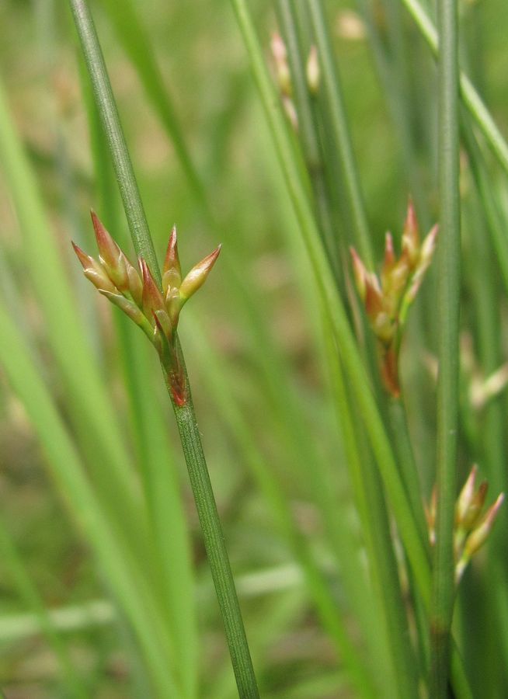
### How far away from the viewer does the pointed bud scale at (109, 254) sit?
55mm.

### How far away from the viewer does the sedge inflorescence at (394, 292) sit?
64mm.

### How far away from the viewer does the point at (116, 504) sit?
93mm.

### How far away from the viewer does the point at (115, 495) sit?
92mm.

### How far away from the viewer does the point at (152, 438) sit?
83mm.

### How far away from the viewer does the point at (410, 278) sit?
66mm.

